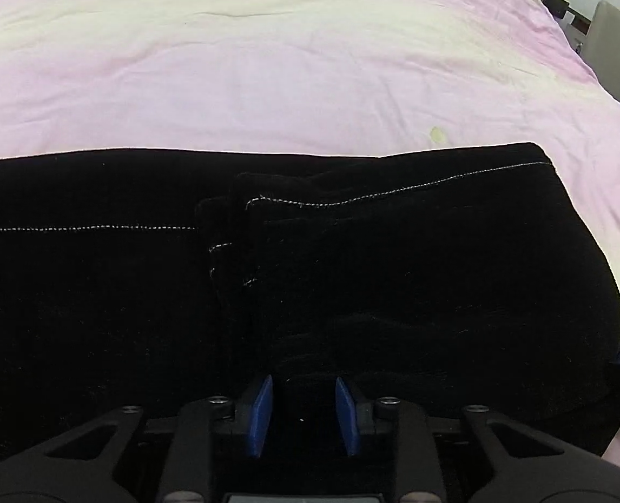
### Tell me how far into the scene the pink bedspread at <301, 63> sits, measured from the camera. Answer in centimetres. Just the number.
36.8

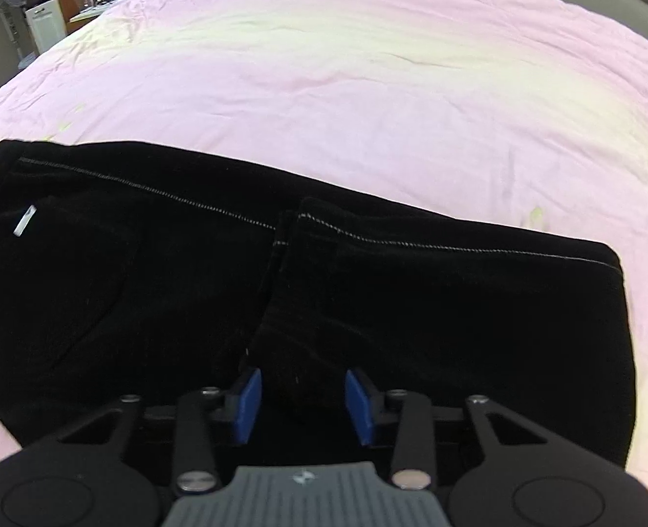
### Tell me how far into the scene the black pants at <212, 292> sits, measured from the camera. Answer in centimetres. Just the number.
22.0

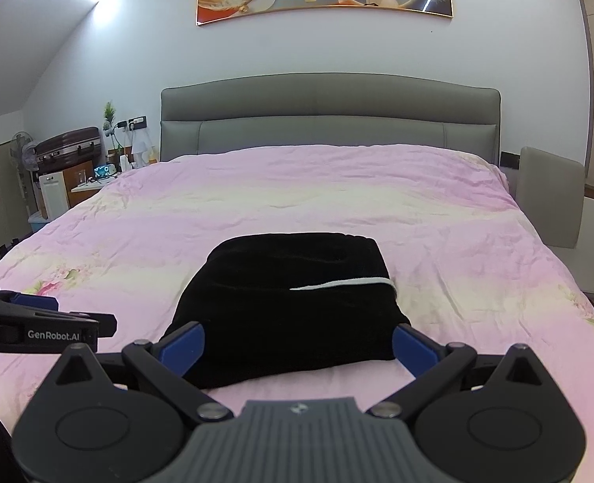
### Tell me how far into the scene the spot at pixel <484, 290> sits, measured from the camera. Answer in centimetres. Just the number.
45.3

